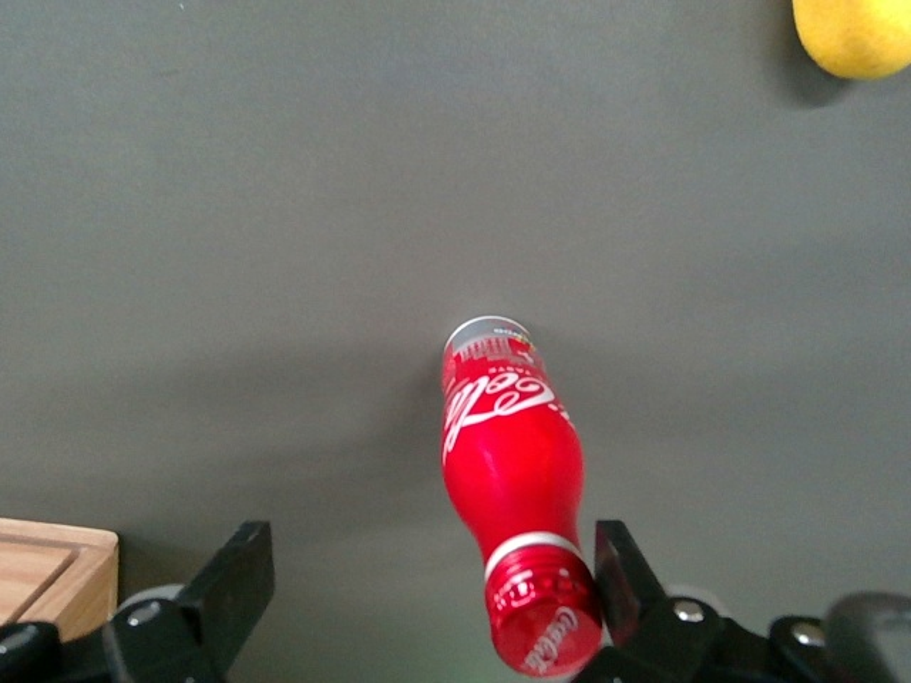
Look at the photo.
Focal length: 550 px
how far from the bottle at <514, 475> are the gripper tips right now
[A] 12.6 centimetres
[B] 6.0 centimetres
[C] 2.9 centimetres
C
